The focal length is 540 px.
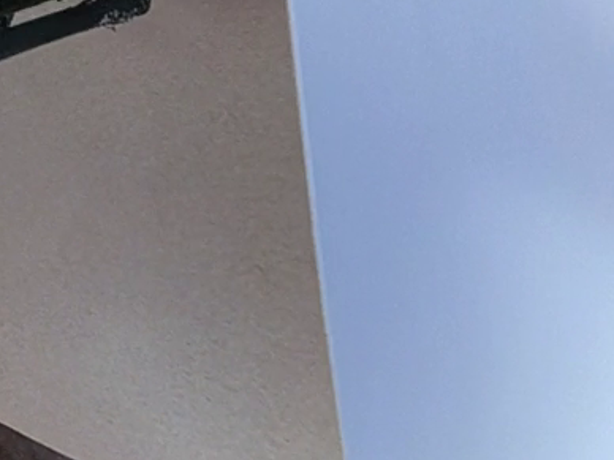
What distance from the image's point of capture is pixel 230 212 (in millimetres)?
273

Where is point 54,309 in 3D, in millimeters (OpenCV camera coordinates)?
(-148, 45, 289)

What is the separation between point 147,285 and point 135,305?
0.01 meters

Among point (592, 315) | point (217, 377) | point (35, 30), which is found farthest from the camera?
point (217, 377)

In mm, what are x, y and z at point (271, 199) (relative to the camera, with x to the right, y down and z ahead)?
(-18, -15, 270)

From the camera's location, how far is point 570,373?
215 millimetres

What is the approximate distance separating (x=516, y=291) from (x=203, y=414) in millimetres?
168

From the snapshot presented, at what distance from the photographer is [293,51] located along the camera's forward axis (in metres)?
0.27

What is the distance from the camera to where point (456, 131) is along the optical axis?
0.777 feet

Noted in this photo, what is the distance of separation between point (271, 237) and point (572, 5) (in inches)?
7.68

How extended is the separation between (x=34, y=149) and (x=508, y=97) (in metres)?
0.27

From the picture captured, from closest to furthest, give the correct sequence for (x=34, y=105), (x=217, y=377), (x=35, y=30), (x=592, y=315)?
(x=35, y=30) → (x=592, y=315) → (x=217, y=377) → (x=34, y=105)

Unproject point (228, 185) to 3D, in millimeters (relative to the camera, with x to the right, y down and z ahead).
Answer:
(-40, -23, 275)

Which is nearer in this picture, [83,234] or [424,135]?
[424,135]

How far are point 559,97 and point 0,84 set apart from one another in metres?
0.34

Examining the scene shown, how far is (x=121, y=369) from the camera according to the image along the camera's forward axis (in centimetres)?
27.7

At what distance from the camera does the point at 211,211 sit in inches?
10.84

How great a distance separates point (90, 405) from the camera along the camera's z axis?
0.28m

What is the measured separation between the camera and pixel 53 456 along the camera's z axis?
285 mm

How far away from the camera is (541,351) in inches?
8.60

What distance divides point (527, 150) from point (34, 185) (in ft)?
0.91

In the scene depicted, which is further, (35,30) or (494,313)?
(494,313)

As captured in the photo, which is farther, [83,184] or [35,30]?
[83,184]
